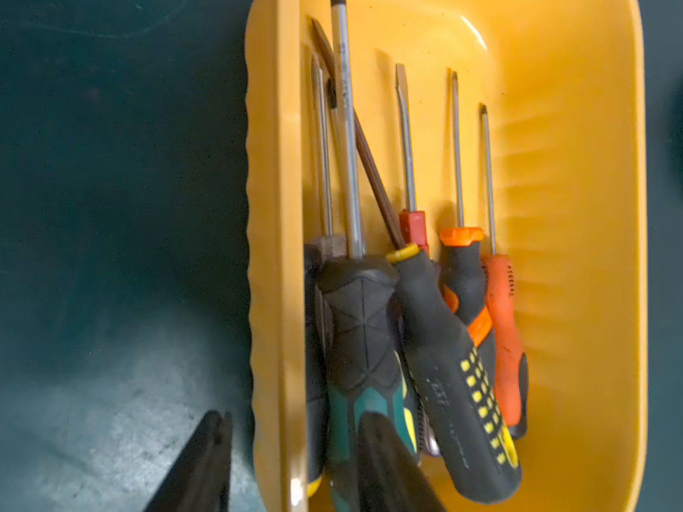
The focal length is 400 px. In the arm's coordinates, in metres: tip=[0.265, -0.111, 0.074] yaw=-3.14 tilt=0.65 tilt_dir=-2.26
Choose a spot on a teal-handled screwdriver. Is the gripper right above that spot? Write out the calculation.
Teal-handled screwdriver: at (358, 278)
Going straight down, the gripper lands at: (297, 438)
Gap right in the picture ≈ 0.035 m
Gap up in the picture ≈ 0.030 m
Picture right, in the arm's axes = (cos(yaw), sin(yaw)) = (cos(-3.14), sin(-3.14)) = (-1.000, -0.002)
Picture up, in the arm's axes = (-sin(yaw), cos(yaw)) = (0.002, -1.000)
Move = gap right · picture right + gap up · picture up = 0.035 · (-1.000, -0.002) + 0.030 · (0.002, -1.000) = (-0.035, -0.030) m
New position = tip + move = (0.265, -0.111) + (-0.035, -0.030) = (0.230, -0.141) m
Length of the move = √((-0.035)² + (-0.030)²) = 0.046 m
Lined up (within 0.02 m)? 0.046 ≥ 0.02, so no
